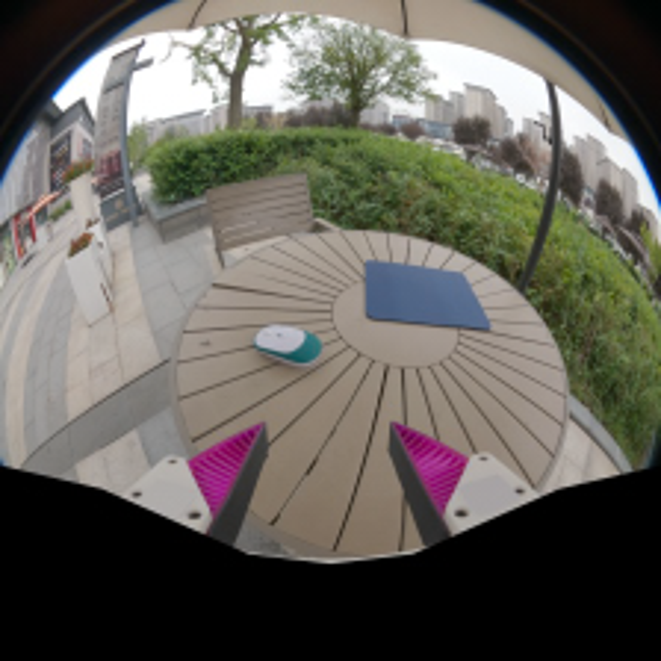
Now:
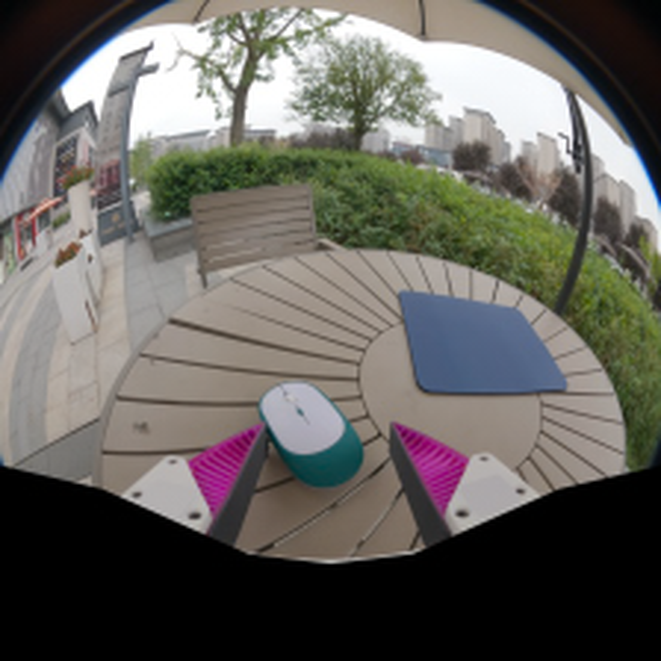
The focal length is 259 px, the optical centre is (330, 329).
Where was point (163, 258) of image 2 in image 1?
[171, 238]
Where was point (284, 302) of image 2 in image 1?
[288, 270]
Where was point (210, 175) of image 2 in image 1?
[212, 158]
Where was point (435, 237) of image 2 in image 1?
[423, 212]
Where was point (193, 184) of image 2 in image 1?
[196, 168]
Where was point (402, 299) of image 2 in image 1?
[367, 266]
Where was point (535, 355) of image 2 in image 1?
[465, 304]
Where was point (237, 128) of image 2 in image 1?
[235, 111]
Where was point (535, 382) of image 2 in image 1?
[458, 320]
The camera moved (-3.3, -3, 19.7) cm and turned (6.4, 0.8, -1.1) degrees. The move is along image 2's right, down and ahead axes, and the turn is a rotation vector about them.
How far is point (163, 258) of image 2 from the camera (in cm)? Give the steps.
In image 1: (171, 238)
Lens distortion: too large to triangulate
Depth by eye ≈ 230.9 cm
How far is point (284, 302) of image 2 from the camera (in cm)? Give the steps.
In image 1: (288, 270)
Lens distortion: small
Without the rotation = (288, 270) rotated by (-6.4, -0.8, 1.1) degrees = (286, 299)
Shift in y = 299 - 302 = -3 px, too small to triangulate
Depth by eye ≈ 36.5 cm
